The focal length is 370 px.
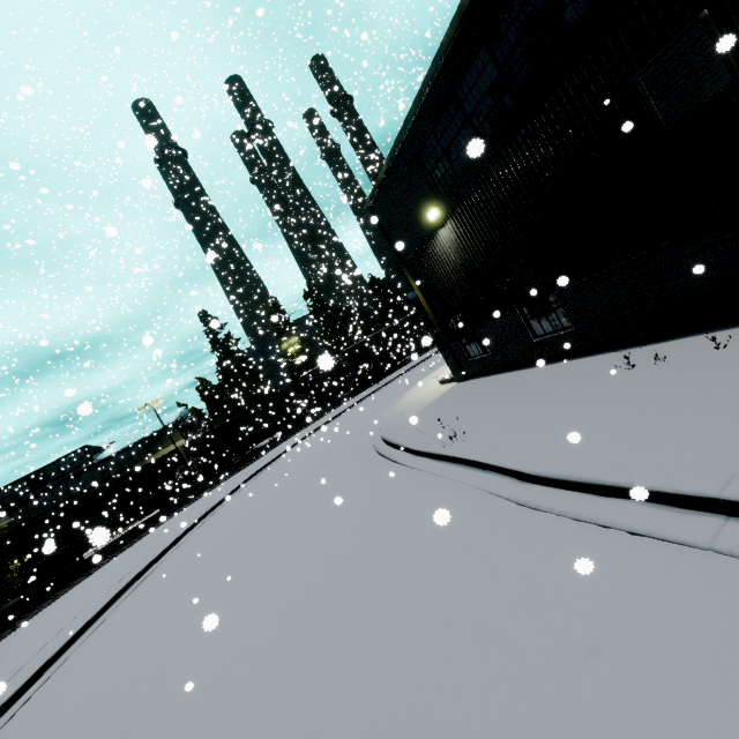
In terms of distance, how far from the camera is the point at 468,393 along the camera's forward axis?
1224cm

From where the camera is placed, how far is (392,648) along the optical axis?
4.00 m

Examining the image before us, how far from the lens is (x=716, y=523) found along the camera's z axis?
128 inches

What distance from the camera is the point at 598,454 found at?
4.84 metres

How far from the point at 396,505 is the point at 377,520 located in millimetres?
499

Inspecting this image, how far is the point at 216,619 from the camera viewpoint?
3412 mm

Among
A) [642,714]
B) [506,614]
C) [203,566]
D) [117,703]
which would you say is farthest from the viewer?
[203,566]

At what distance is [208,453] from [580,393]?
35.5m

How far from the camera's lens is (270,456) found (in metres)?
27.5

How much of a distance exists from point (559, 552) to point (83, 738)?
24.7 feet

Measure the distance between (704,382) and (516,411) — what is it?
3.36 meters

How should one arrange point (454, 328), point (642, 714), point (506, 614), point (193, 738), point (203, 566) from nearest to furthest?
point (642, 714) → point (506, 614) → point (193, 738) → point (203, 566) → point (454, 328)

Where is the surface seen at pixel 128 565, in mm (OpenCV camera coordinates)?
(-10537, 8566, 16172)

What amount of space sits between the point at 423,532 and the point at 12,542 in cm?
2983

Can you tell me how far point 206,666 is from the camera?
18.6 ft

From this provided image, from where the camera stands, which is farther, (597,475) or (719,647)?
(597,475)

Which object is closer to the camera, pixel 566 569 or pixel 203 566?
pixel 566 569

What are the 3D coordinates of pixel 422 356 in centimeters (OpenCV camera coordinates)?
(587, -148, 4125)

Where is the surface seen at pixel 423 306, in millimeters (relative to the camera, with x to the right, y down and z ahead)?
(2083, -2442, 14336)

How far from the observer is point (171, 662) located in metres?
6.39

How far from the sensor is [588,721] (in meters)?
2.48

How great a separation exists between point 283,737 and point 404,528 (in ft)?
10.6

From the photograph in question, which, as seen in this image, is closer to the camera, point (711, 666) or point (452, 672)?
point (711, 666)
